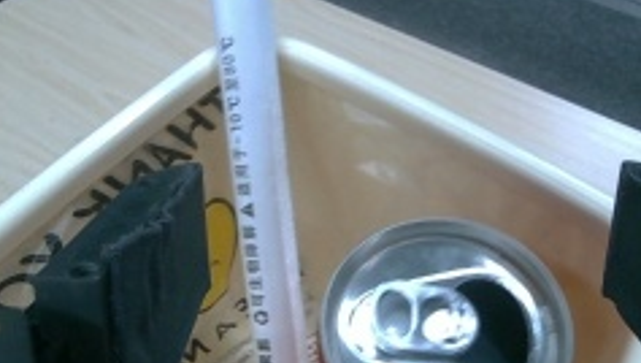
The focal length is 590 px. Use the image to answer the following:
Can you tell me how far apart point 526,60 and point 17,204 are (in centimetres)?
131.4

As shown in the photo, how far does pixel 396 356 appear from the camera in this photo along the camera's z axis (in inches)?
4.97

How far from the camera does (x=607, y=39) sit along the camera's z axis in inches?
52.90

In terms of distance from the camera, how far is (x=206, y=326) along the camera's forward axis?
0.263m

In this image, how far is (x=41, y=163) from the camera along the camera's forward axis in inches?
14.75

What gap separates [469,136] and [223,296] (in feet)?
0.456

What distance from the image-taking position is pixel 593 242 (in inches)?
6.06

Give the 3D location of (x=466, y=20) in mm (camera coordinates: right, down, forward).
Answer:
(361, -397, 1415)

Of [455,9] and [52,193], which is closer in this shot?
[52,193]

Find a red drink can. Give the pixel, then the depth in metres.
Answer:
(444, 345), 0.127 metres

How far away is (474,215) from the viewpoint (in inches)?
7.26

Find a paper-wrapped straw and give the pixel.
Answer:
(247,142)

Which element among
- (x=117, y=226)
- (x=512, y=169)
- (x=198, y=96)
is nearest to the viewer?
(x=117, y=226)

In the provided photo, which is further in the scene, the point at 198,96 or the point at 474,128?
the point at 198,96

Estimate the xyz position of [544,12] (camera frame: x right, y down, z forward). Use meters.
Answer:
(0.560, -0.422, 1.416)

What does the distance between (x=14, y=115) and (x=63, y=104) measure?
0.032m

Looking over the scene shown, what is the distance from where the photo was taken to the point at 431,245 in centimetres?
14.0

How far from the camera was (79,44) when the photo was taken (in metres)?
0.443

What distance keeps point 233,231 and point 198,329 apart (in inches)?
2.03
